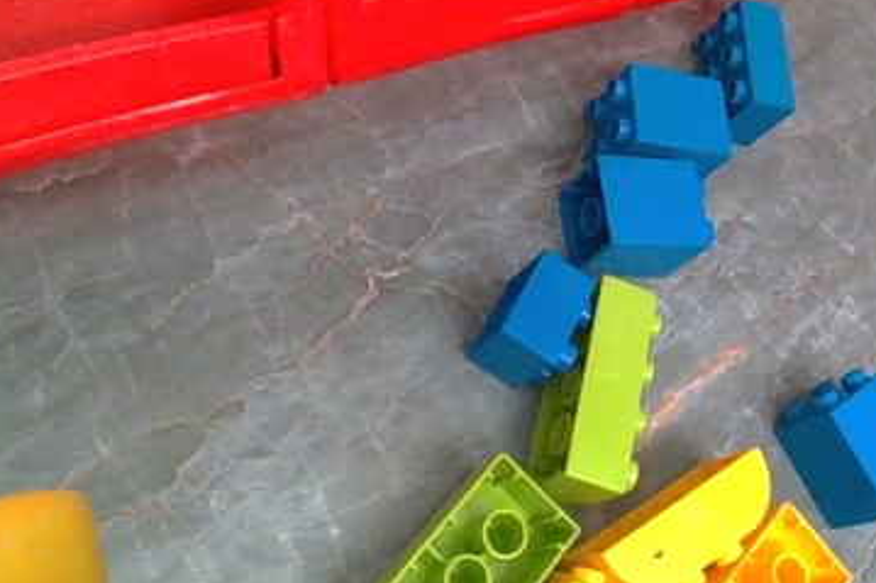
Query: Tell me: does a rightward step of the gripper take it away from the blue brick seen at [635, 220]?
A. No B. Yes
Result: A
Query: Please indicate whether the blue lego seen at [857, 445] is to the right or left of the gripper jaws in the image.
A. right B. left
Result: A
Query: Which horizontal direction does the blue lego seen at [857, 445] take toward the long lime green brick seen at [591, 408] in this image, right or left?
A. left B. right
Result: A
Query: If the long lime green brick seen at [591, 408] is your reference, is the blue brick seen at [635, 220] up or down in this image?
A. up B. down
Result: A
